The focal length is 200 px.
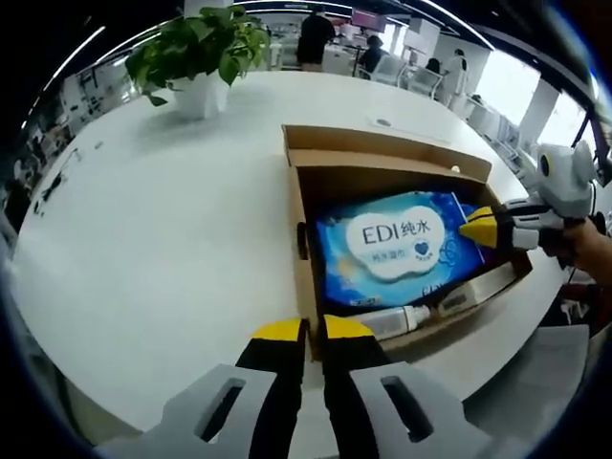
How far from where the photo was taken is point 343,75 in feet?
7.573

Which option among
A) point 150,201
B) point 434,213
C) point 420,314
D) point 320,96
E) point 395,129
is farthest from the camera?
point 320,96

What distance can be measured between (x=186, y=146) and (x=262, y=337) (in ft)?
1.311

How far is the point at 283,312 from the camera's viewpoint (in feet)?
0.610

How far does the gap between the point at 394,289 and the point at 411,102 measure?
87.8cm

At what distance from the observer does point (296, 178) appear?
0.529 feet

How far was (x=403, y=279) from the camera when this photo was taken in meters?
0.172

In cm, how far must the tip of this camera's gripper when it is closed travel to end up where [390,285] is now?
8.8

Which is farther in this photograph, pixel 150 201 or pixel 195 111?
pixel 195 111

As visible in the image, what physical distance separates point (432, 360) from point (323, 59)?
3.100 metres

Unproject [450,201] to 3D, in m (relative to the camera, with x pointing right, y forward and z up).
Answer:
(0.165, 0.201, 0.032)

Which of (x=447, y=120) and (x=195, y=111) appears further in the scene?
(x=447, y=120)

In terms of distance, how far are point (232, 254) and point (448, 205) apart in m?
0.256

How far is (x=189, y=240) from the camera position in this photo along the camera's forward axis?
0.710 ft

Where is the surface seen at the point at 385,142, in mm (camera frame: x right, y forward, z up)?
(130, 323, 154)

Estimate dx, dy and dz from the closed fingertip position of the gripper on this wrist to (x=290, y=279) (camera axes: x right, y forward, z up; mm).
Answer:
(-22, 83, -4)

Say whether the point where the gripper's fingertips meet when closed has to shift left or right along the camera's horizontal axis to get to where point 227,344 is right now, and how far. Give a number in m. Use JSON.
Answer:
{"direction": "left", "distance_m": 0.081}

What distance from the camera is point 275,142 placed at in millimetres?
349

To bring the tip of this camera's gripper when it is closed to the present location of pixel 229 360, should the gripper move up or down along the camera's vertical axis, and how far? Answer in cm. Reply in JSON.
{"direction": "down", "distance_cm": 7.5}

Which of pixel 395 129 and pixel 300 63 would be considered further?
pixel 300 63

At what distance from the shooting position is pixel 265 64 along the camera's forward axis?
2.100 metres

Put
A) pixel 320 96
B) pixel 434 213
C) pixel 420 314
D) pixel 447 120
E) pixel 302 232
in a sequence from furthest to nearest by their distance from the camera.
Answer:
pixel 447 120 → pixel 320 96 → pixel 434 213 → pixel 420 314 → pixel 302 232

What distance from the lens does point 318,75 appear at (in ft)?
2.461

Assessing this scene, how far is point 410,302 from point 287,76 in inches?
36.12

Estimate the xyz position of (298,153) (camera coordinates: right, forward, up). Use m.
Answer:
(-0.021, 0.283, 0.109)

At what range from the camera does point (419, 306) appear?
0.567ft

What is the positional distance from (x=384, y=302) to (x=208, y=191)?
267 mm
